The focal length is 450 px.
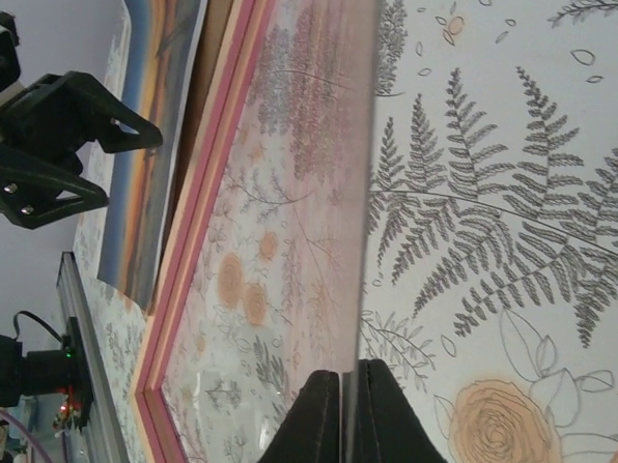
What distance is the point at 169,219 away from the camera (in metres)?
0.407

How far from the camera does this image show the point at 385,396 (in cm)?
7.2

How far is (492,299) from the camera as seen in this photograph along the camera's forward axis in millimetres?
155

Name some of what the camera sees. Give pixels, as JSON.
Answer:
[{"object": "clear pane", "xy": [306, 141]}]

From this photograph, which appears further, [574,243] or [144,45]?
[144,45]

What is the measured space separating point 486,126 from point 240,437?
0.240 metres

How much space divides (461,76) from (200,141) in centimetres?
23.4

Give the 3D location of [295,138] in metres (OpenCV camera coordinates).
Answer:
(-0.008, -0.056, 0.271)

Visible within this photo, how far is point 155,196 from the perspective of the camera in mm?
449

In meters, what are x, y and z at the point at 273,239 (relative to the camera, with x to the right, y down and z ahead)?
(-0.022, 0.005, 0.280)

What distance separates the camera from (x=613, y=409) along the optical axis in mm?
121

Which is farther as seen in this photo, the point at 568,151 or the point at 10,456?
the point at 10,456

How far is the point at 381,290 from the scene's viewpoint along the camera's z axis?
0.200 metres

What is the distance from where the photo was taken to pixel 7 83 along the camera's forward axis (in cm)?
31.3

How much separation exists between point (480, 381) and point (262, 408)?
0.509 ft

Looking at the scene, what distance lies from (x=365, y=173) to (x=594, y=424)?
0.137m

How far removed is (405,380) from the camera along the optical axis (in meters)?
0.183

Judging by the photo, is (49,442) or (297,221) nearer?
(297,221)
